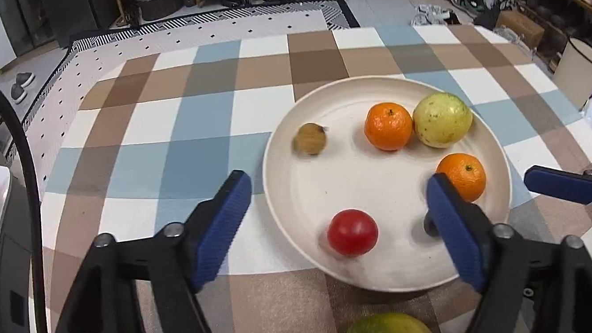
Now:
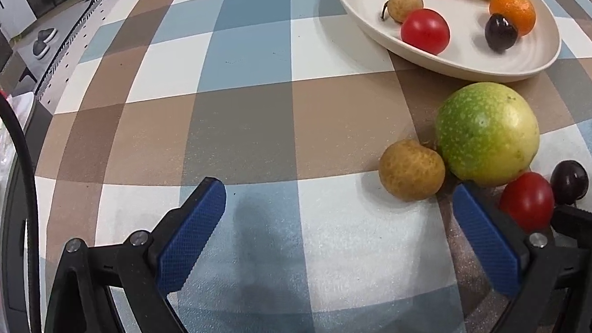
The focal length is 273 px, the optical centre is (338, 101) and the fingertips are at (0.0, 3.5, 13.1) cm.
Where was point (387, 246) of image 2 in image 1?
out of view
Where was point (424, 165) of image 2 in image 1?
out of view
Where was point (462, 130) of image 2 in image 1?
out of view
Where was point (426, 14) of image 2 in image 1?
[354, 216]
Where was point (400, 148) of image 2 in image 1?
out of view
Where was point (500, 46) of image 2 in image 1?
[437, 235]
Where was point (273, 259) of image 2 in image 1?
out of view
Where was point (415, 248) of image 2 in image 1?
out of view
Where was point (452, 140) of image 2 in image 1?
out of view
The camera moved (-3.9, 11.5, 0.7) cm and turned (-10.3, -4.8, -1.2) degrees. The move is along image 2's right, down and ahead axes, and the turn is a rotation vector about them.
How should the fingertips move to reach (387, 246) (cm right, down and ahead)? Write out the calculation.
Match in image 1: out of view, so can't triangulate
Depth by eye ≈ 12.4 cm
Right of the camera ≈ 2.5 cm
Down from the camera ≈ 7.5 cm
Offset = (right, down, depth) - fingertips = (2.5, 7.5, 12.4) - (0.0, 3.5, 13.1) = (2.5, 4.0, -0.7) cm
Between the fingers? no
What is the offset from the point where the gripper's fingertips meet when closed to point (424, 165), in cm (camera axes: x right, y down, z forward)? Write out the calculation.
Match in image 1: out of view, so can't triangulate
Depth by eye ≈ 12.1 cm
Right of the camera ≈ 4.0 cm
Down from the camera ≈ 3.0 cm
Offset = (right, down, depth) - fingertips = (4.0, 3.0, 12.1) - (0.0, 3.5, 13.1) = (4.0, -0.5, -1.0) cm
Between the fingers? maybe
